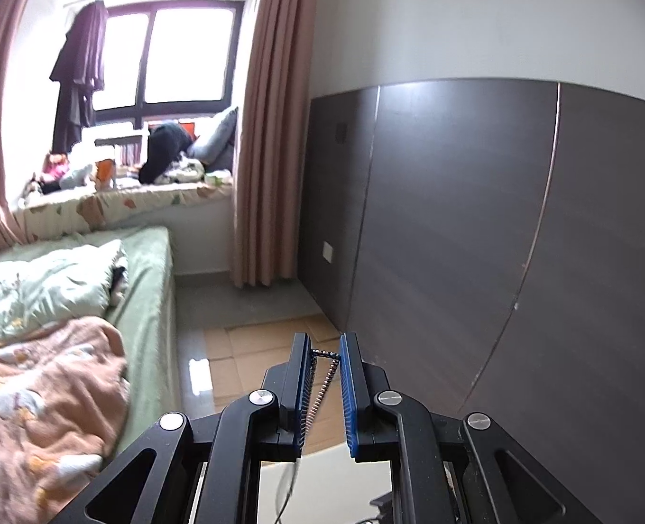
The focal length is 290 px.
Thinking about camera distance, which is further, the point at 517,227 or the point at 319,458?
the point at 517,227

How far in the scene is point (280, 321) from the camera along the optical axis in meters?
1.532

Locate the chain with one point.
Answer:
[326, 386]

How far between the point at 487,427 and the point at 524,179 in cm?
68.0

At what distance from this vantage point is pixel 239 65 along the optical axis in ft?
6.384

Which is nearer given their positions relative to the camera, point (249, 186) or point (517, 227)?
point (517, 227)

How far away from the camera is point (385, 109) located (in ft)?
3.198

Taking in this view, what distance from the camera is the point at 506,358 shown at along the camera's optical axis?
0.612m

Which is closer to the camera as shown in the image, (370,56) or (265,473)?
(265,473)

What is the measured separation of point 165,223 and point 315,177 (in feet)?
2.965

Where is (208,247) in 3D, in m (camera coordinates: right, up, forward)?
(-0.694, 0.090, 1.687)

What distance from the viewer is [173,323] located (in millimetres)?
1149

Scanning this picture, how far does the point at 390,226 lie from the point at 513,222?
0.497 meters

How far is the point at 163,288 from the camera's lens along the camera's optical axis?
96.8 cm

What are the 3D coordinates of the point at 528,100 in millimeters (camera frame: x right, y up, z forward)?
(479, 379, 477)

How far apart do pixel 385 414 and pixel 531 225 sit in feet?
2.179

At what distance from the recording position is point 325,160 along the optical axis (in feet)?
4.757

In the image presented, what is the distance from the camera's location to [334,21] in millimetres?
1210
